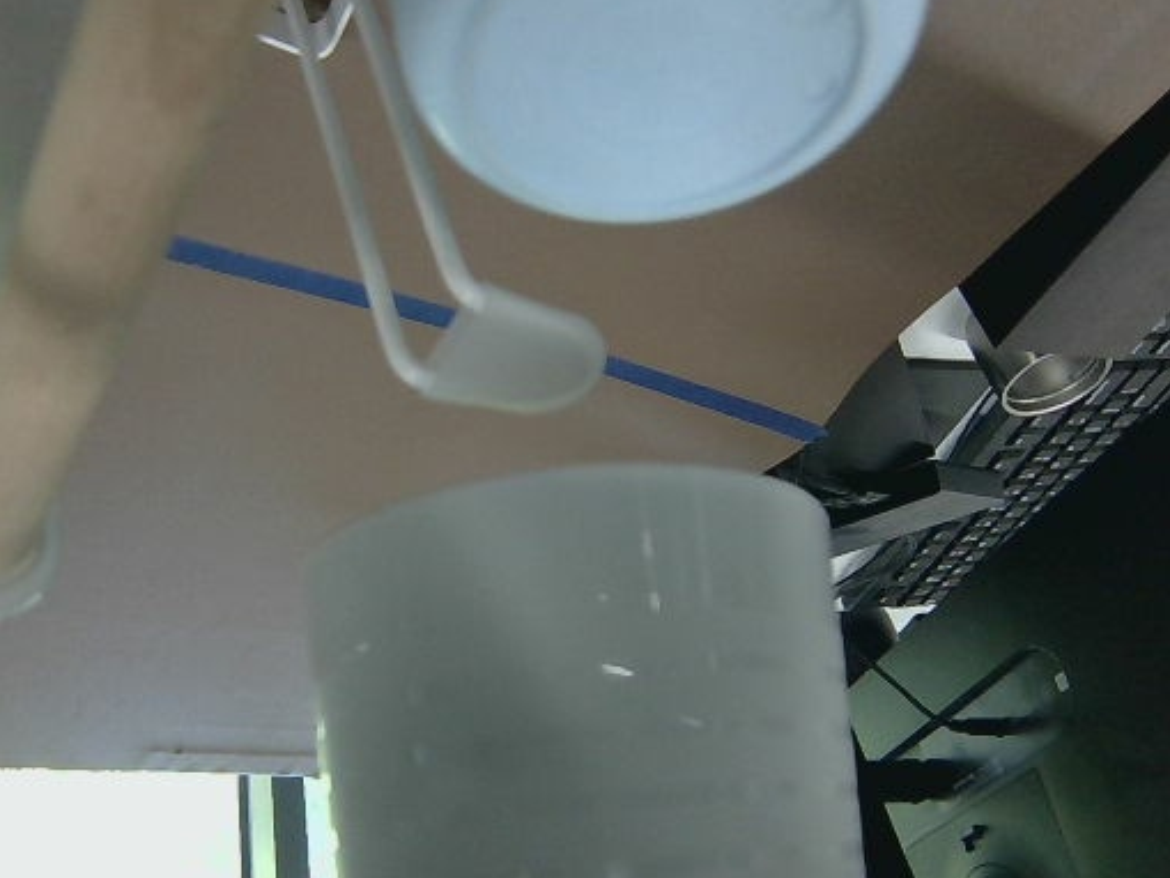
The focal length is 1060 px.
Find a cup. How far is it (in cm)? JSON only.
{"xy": [589, 748], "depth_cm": 10.3}
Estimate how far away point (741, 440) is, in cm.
45.6
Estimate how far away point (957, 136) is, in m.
0.341
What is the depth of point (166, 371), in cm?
36.3
